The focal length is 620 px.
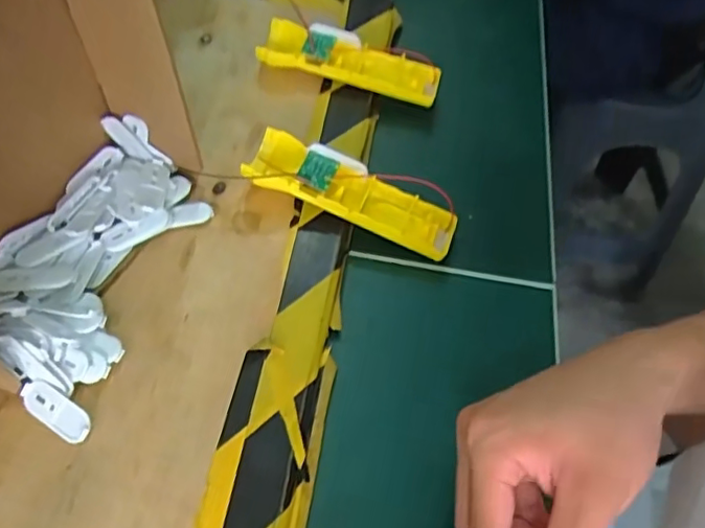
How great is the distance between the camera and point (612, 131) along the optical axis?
1.109m

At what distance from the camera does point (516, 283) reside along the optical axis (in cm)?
46.6

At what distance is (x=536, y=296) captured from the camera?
46.7 centimetres

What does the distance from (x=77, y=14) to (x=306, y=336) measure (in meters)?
0.249

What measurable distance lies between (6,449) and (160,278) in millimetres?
136

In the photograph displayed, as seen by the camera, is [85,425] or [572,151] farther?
[572,151]

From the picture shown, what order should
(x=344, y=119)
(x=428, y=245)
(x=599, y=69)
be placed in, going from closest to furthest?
(x=428, y=245)
(x=344, y=119)
(x=599, y=69)

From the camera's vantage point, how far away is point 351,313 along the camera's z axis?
1.416 feet

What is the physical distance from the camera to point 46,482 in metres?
0.344

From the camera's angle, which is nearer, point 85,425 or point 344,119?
point 85,425

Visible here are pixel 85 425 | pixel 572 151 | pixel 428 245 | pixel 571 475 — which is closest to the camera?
pixel 571 475

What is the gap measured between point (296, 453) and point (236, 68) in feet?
1.162

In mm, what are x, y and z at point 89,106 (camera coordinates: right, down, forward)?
(-187, -113, 442)

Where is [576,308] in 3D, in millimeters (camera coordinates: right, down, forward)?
(486, 97, 1335)

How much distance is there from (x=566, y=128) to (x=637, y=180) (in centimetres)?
57.4

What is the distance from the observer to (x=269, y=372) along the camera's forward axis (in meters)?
0.386

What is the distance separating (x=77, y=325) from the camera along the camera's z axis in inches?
14.98

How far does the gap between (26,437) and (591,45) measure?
3.013 ft

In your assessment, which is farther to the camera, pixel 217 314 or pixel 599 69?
pixel 599 69

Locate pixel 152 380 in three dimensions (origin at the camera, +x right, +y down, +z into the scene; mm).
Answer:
(-124, 72, 384)

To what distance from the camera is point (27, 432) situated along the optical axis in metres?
0.358

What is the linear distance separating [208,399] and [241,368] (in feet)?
0.088

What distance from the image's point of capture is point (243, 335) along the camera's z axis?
0.397 metres
